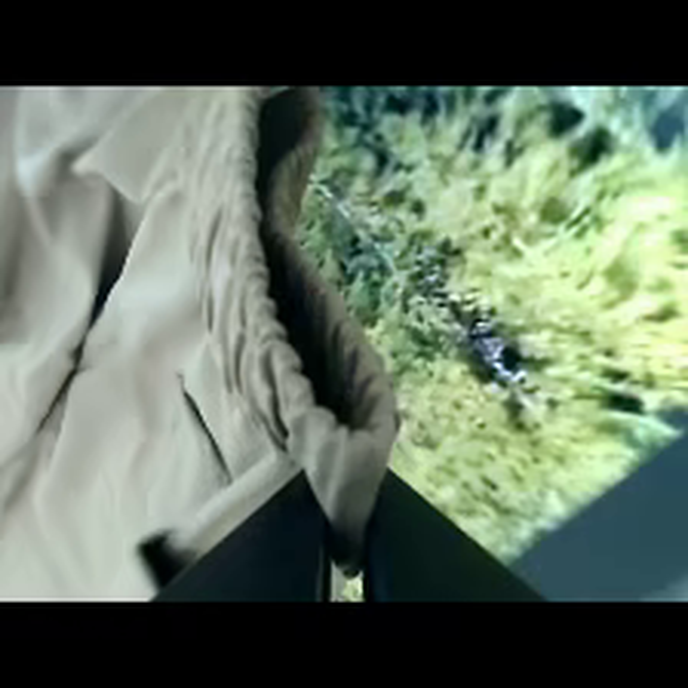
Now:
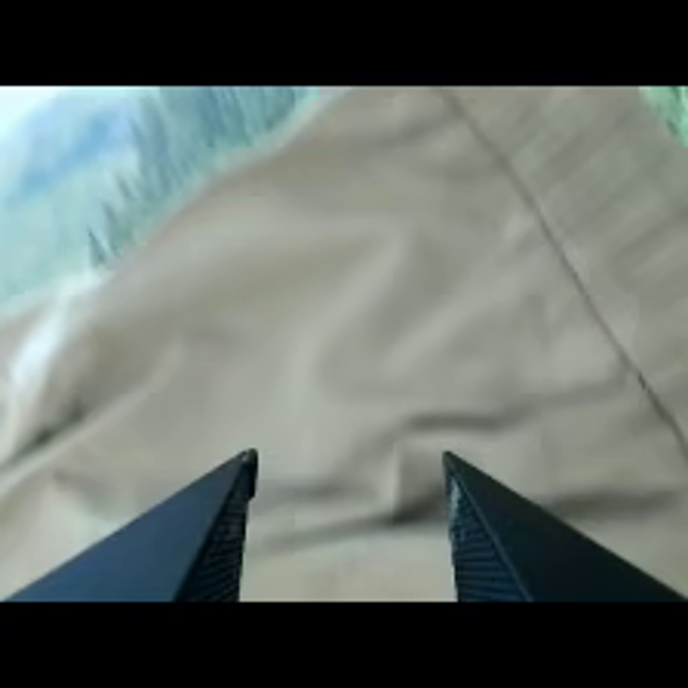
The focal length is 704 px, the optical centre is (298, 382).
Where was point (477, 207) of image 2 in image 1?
out of view
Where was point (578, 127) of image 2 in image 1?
out of view
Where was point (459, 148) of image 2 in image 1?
out of view
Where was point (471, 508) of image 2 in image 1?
on the gripper
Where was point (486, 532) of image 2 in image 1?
on the gripper
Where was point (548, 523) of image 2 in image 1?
on the gripper
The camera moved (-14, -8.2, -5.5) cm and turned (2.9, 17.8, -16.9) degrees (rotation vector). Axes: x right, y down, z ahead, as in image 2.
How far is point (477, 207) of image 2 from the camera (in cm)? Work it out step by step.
Match in image 1: out of view, so can't triangulate
Depth by eye ~ 29.5 cm
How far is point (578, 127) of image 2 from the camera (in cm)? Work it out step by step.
Match in image 1: out of view, so can't triangulate
Depth by eye ~ 27.7 cm
